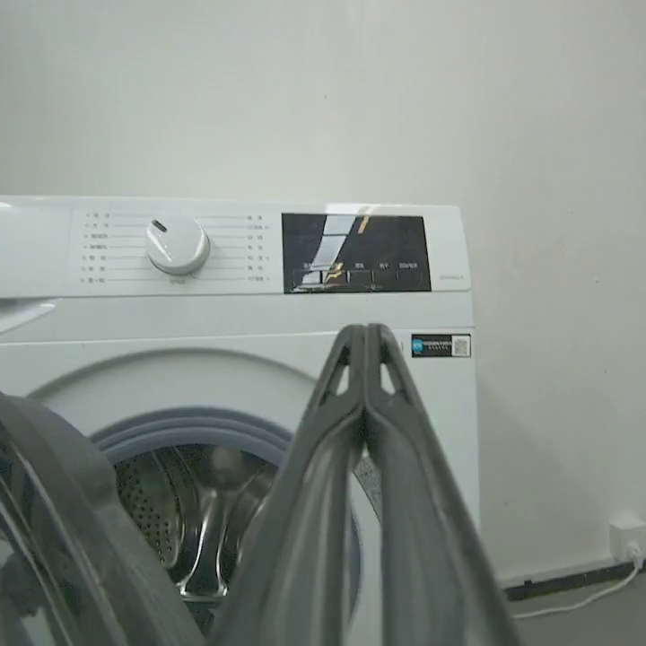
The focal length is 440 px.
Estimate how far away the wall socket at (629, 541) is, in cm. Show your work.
True size: about 11.9 cm
Edge pixels: (629, 511), (629, 561)
Size in the image = 561 - 511 = 50 px
Distance from the camera = focal length * true size / size in the image = 440 * 11.9 / 50 = 104.7 cm
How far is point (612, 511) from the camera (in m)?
1.120
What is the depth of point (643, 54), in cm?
111.7
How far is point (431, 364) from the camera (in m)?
0.449
